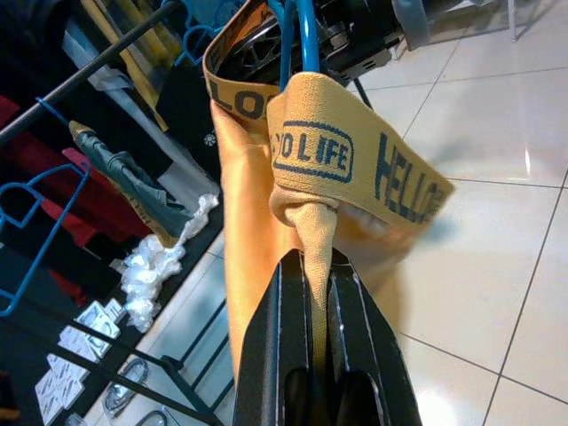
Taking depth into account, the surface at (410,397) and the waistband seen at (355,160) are fifty-nine millimetres apart.
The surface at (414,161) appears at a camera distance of one hundred thirty millimetres.
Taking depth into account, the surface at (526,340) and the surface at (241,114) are nine hundred twenty-eight millimetres apart.
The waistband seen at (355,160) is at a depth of ninety-eight millimetres.
